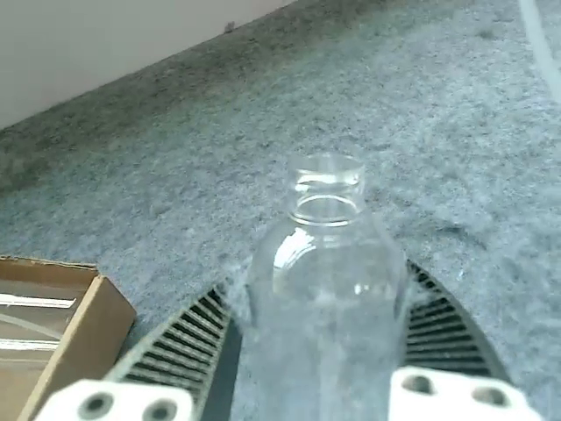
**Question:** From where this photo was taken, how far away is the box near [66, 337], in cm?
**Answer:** 17.7

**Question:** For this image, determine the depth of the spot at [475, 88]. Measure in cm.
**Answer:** 30.4

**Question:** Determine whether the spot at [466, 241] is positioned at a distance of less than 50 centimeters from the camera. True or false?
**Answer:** True.

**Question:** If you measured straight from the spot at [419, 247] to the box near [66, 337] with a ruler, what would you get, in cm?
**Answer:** 18.2

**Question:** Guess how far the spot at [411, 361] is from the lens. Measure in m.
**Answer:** 0.089

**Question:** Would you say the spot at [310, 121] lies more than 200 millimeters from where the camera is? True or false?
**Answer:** True.

